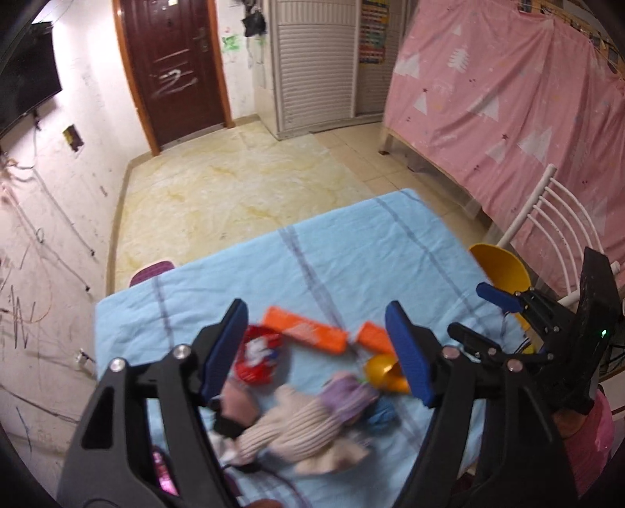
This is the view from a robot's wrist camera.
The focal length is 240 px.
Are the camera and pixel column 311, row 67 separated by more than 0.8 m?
yes
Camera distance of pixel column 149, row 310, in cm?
Close to 26.1 cm.
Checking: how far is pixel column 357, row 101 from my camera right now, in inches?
It's 78.6 in away.
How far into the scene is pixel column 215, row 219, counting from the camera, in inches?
Estimated at 54.9 in.
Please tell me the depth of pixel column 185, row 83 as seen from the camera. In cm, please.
160.9 cm, roughly.
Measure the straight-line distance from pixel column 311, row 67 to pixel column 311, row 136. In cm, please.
The distance is about 64.5 cm.
